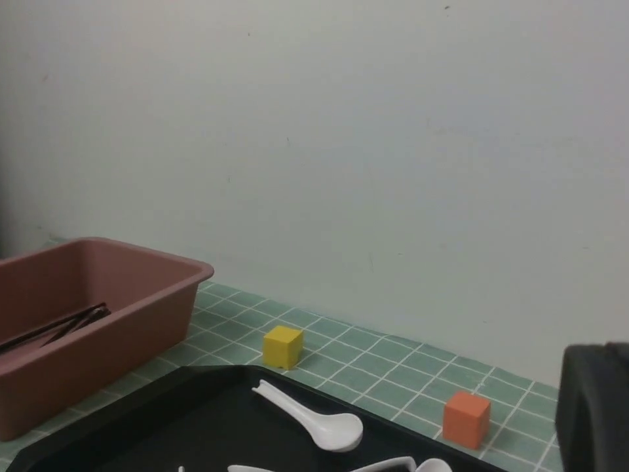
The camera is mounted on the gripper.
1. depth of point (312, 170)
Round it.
74 cm
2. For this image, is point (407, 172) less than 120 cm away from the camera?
yes
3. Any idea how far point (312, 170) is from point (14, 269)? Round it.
37 cm
